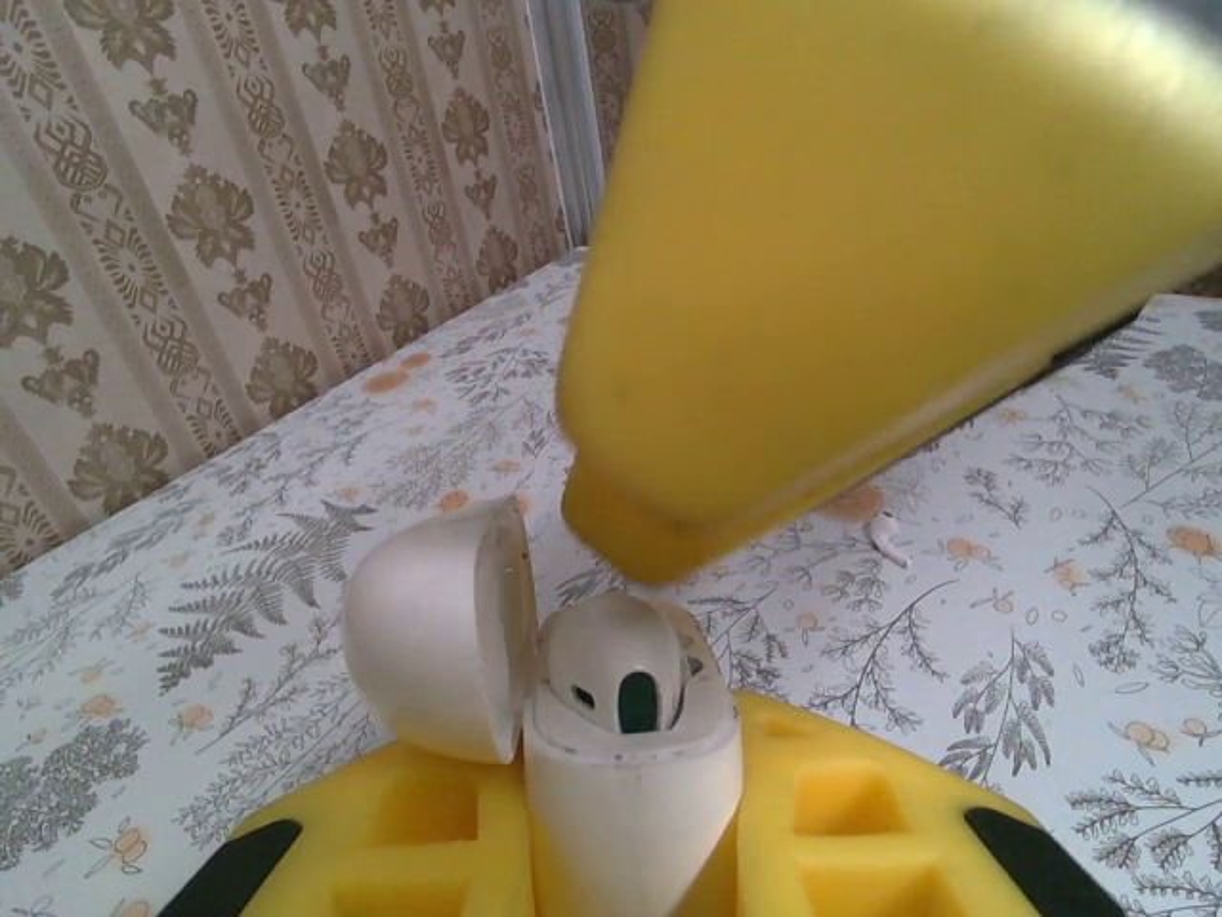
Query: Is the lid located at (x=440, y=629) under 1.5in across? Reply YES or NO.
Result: YES.
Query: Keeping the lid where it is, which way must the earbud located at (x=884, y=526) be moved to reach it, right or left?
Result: Left.
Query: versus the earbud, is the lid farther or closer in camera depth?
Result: Closer.
